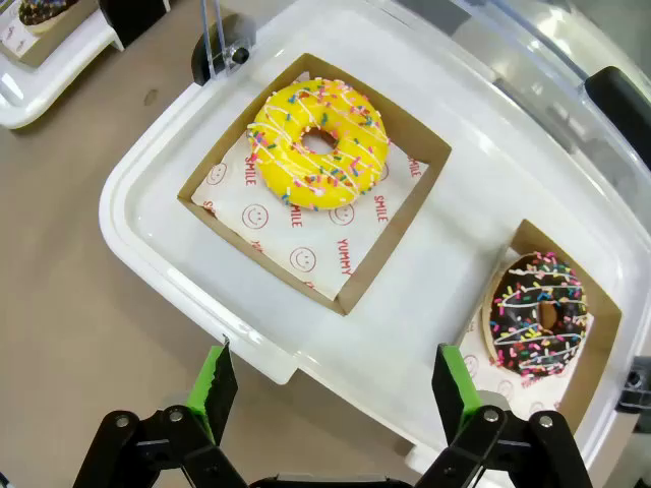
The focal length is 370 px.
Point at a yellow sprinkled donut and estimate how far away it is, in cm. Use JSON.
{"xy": [310, 180], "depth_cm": 22.4}
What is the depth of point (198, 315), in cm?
21.4
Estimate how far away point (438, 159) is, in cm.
25.0
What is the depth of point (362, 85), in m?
0.243
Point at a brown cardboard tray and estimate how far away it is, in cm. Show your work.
Pixel: (405, 131)
Opposite edges: (236, 120), (401, 236)
Apparent span = √((401 − 236)² + (236 − 120)²) = 202 px
Actual span ≈ 13.5 cm
Depth = focal length × actual span ÷ apparent span = 370 × 13.5 ÷ 202 = 24.7 cm
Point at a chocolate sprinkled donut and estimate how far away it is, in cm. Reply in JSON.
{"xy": [534, 327], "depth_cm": 22.3}
